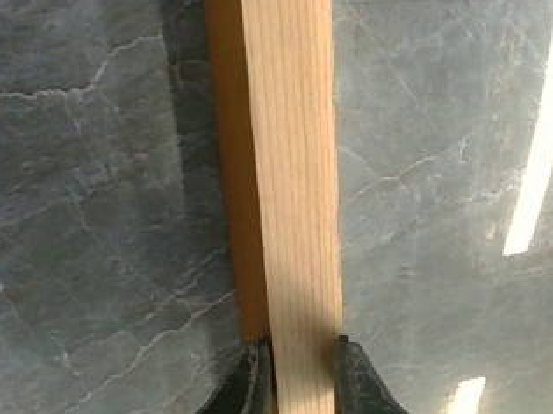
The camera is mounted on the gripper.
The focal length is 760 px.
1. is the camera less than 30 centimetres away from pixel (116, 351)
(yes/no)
yes
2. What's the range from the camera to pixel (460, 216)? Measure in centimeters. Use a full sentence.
From the lens, pixel (460, 216) is about 17.3 centimetres away.
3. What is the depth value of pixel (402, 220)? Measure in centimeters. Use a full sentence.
The camera depth at pixel (402, 220) is 16.7 centimetres.
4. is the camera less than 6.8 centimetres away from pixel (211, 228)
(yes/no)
no
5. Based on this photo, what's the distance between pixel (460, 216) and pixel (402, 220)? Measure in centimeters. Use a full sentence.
The real-world distance between pixel (460, 216) and pixel (402, 220) is approximately 1.6 centimetres.
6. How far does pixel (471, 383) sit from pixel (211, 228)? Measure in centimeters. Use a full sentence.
The distance separating pixel (211, 228) and pixel (471, 383) is roughly 8.9 centimetres.
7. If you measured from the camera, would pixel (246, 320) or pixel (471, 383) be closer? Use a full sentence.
Of the two, pixel (246, 320) and pixel (471, 383), the one nearest the camera is pixel (246, 320).
